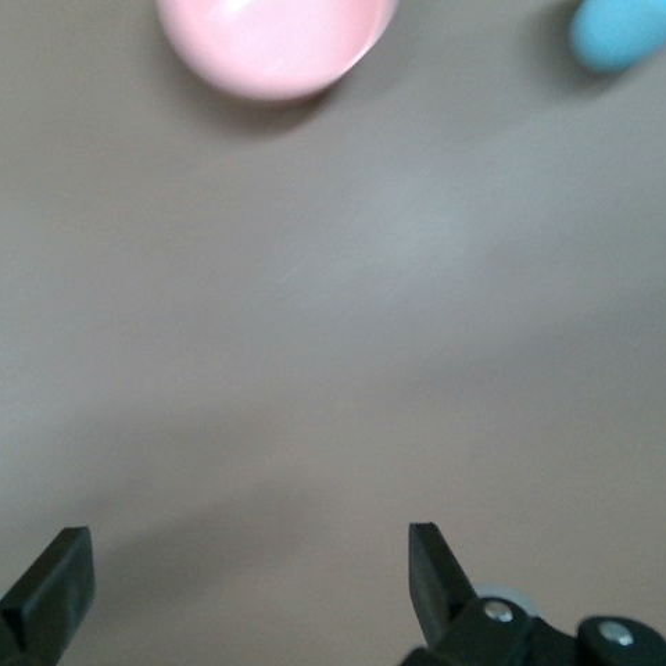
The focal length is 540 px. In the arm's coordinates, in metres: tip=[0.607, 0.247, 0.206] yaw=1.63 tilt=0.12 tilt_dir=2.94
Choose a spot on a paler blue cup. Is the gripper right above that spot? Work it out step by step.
Paler blue cup: pixel (613, 33)
Where the gripper would land: (261, 422)
Error right in the picture: about 0.221 m
Error up in the picture: about 0.243 m
Picture right, in the arm's axes = (cos(yaw), sin(yaw)) = (cos(1.63), sin(1.63)) = (-0.059, 0.998)
Picture up, in the arm's axes = (-sin(yaw), cos(yaw)) = (-0.998, -0.059)
Move = error right * picture right + error up * picture up = 0.221 * (-0.059, 0.998) + 0.243 * (-0.998, -0.059) = (-0.256, 0.206) m
New position = tip + move = (0.607, 0.247) + (-0.256, 0.206) = (0.351, 0.453) m
Length of the move = sqrt((-0.256)^2 + 0.206^2) = 0.329 m
Lined up (within 0.02 m)? 0.329 >= 0.02, so no
